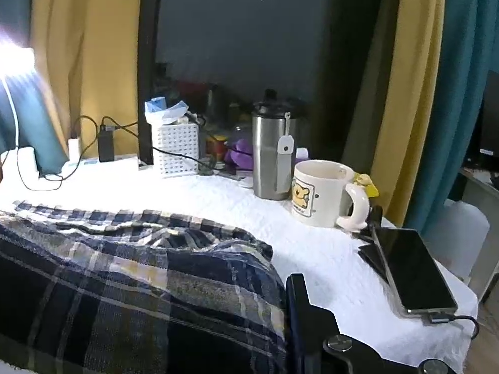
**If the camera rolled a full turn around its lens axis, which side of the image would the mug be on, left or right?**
Right

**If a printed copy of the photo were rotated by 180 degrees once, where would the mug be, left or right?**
Left

